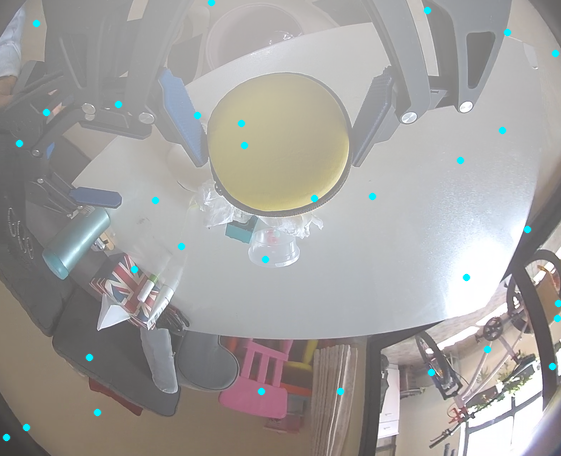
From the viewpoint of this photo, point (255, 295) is 15.3 in away.
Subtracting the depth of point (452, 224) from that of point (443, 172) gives -1.4 in.
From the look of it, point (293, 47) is 5.7 in from the camera.
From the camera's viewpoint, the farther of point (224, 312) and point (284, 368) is point (284, 368).
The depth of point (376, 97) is 2.8 in.
